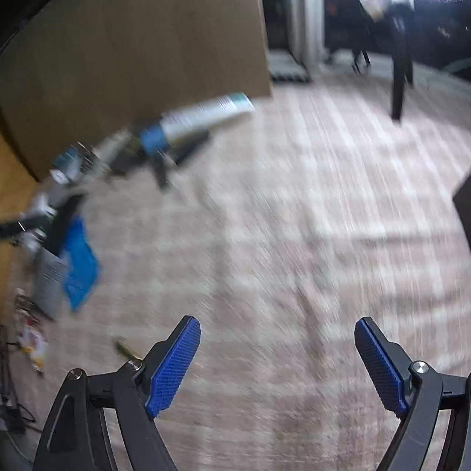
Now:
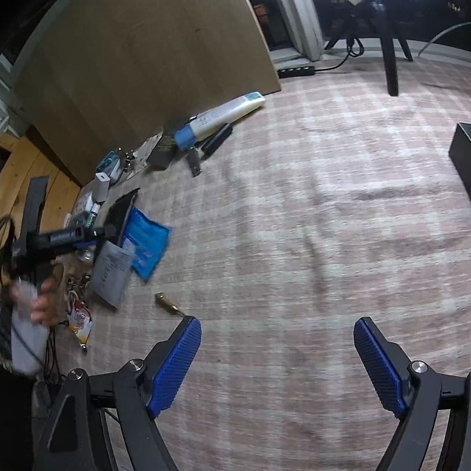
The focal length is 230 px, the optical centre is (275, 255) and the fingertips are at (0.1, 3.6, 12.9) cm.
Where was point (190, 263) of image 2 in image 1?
[155, 304]
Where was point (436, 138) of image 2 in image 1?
[440, 179]
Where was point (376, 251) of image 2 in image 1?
[377, 306]
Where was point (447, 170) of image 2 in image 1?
[450, 216]
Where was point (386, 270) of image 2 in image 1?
[387, 328]
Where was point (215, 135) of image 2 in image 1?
[191, 142]
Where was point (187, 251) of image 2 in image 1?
[151, 287]
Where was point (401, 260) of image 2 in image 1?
[402, 317]
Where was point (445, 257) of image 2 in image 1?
[444, 312]
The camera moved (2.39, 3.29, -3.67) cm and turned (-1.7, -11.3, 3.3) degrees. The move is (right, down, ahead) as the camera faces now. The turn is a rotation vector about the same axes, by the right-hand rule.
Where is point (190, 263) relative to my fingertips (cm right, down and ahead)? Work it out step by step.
Same point in image 1: (155, 304)
Lens distortion: too large to triangulate
Depth ≈ 22.7 cm
Right of the camera ≈ -8.8 cm
Down from the camera ≈ 0.8 cm
Offset = (right, down, depth) - fingertips = (-8.8, 0.8, 22.7) - (0.1, 3.6, 12.9) = (-8.9, -2.8, 9.8) cm
Between the fingers? no
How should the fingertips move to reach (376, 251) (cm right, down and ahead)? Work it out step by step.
Same point in image 1: (377, 306)
Lens distortion: large, but it has little effect on this depth
Corrected for the turn = (377, 306) rotated by (1.7, 11.3, -3.3) degrees = (439, 297)
Parallax in x = 439 - 376 = 63 px
Pixels from centre = 439 - 275 = 164 px
Depth = (focal length × move right - pixels from centre × move ahead) / parallax = (230 × 2.39 - 164 × (-3.67)) / 63 = (549.7 - (-601.88)) / 63 = 1151.58 / 63 = 18.3 cm
Right of the camera ≈ 8.6 cm
Down from the camera ≈ -0.4 cm
Offset = (right, down, depth) - fingertips = (8.6, -0.4, 18.3) - (0.1, 3.6, 12.9) = (8.5, -4.0, 5.4) cm
Between the fingers? no
